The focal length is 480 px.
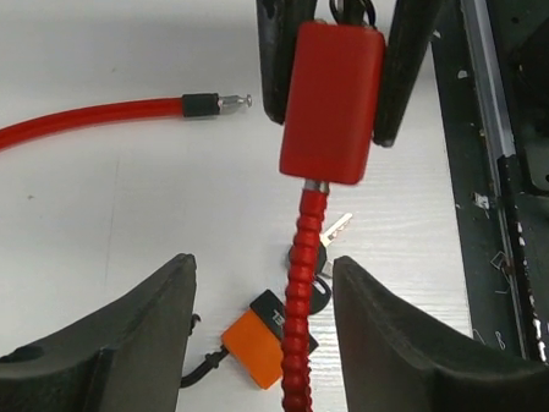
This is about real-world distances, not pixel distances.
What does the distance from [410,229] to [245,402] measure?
0.521 ft

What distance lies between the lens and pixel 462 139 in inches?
14.91

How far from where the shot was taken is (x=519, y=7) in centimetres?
39.2

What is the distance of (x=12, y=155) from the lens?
323 millimetres

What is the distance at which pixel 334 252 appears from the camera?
1.054 ft

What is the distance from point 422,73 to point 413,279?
0.543ft

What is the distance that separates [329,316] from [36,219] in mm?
202

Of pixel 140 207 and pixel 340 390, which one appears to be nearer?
pixel 340 390

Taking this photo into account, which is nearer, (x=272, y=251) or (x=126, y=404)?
(x=126, y=404)

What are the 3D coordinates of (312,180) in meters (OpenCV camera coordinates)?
(0.008, -0.005, 0.096)

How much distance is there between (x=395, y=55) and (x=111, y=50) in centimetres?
31.3

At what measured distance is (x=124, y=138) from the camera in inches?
13.15

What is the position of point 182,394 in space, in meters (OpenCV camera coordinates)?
(-0.055, 0.113, 0.283)

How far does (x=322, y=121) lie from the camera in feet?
0.307

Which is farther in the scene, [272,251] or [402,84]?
[272,251]

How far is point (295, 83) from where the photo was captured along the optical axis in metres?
0.094

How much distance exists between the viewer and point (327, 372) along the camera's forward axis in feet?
0.969

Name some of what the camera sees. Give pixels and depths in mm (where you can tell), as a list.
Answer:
- orange padlock (252, 349): 278 mm
- red cable (300, 273)
